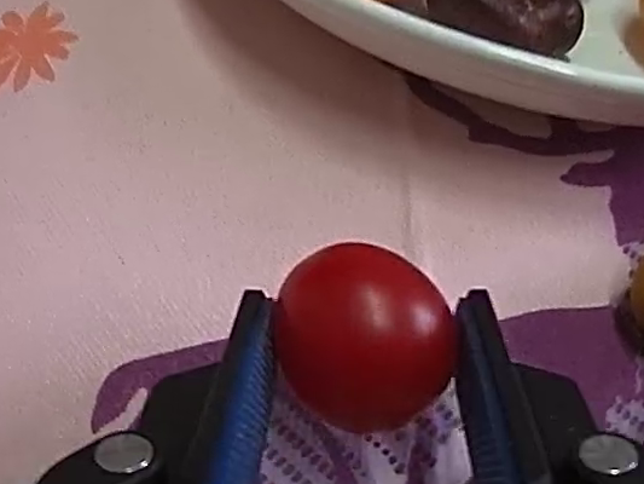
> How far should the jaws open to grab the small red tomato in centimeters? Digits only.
3.1
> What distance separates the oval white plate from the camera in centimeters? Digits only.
16.0
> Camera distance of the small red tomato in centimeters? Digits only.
10.8
